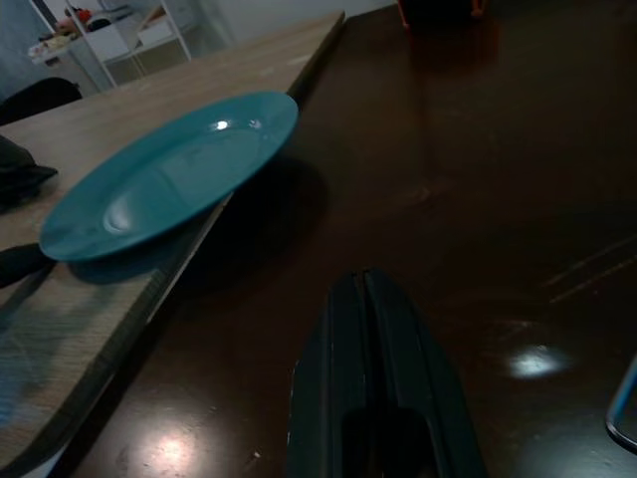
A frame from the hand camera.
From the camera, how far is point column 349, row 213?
22.5 cm.
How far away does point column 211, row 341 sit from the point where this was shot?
18.7 cm.
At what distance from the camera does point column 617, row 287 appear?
14.2 cm.
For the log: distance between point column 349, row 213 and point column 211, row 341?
9.9 cm.
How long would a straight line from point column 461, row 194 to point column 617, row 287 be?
8.1 cm.
